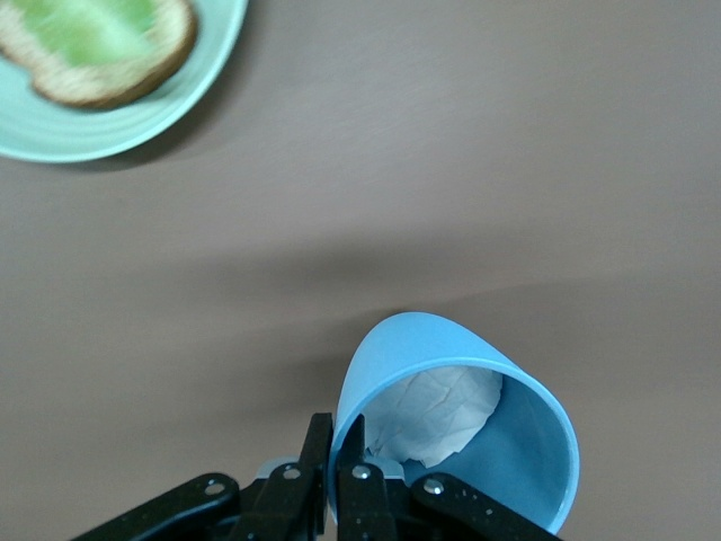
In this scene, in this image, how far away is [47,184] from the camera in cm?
24.4

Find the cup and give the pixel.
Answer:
(513, 451)

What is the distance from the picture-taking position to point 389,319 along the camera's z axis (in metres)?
0.254

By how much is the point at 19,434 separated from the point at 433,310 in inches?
10.78

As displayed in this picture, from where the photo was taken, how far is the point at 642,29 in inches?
9.22

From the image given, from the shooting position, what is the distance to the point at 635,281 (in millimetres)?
264

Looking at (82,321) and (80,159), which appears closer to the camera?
(80,159)

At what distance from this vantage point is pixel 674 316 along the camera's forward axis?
269 mm

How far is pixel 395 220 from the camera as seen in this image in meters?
0.253

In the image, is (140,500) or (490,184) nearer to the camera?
(490,184)

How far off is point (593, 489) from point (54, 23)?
1.321 feet

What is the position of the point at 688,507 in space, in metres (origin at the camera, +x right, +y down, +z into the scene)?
(0.224, 0.160, 0.299)

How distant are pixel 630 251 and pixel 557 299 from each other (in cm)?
5.1

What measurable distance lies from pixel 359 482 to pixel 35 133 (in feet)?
0.790

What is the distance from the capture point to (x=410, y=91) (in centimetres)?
23.8

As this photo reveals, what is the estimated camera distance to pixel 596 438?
286 millimetres

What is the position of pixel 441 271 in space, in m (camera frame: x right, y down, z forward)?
(0.046, -0.003, 0.260)

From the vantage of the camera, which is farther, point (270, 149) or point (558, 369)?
point (558, 369)
